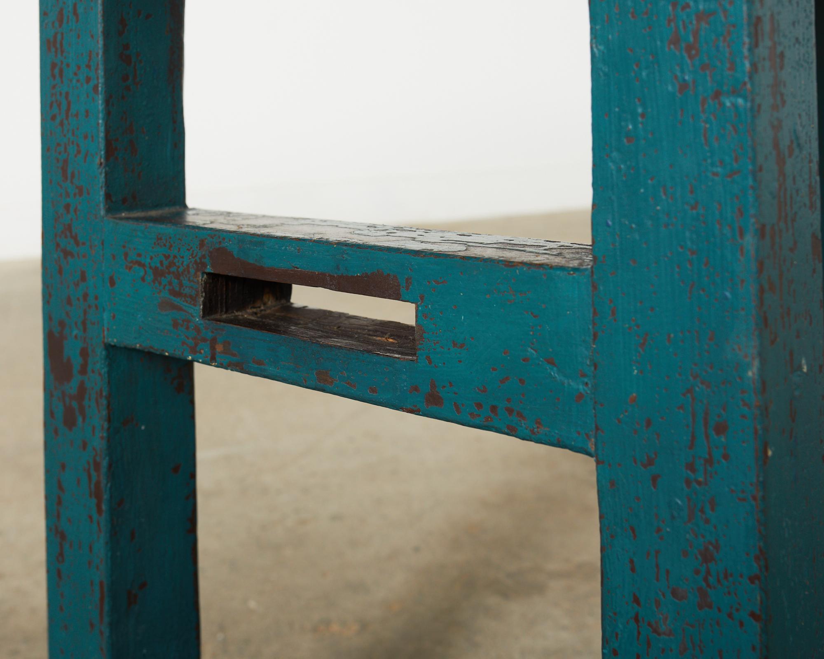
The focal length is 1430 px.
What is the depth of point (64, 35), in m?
0.886
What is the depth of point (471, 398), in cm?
73.5
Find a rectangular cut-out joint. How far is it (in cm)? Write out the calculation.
Pixel: (300, 317)
Edges: (201, 290), (413, 347)
Apparent size = √((413 − 201)² + (347 − 290)²) = 220 px
Physical size ≈ 13.0 cm
Distance = focal length × physical size ÷ apparent size = 1430 × 13.0 ÷ 220 = 84.5 cm
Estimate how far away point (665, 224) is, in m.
0.656
